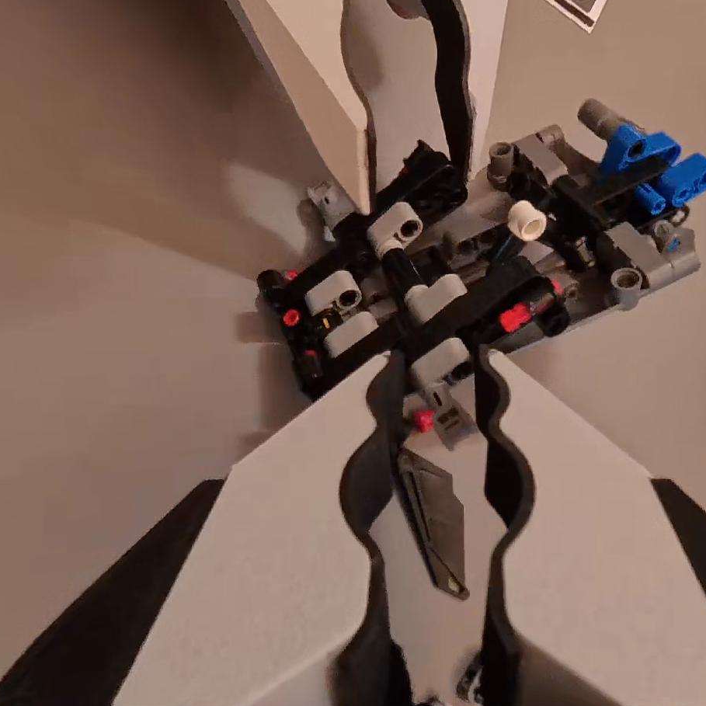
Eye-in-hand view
1. I'm checking: pixel (283, 191) further than 10cm from the camera?
A. Yes
B. No
A.
2. Depth of pixel (573, 12) from the viewer?
A. 37.4cm
B. 17.7cm
C. 25.7cm
C.
3. In this picture, how far from the camera is the dark grey panel seen at (432, 518)?
A. 10.3cm
B. 18.2cm
C. 5.8cm
B.
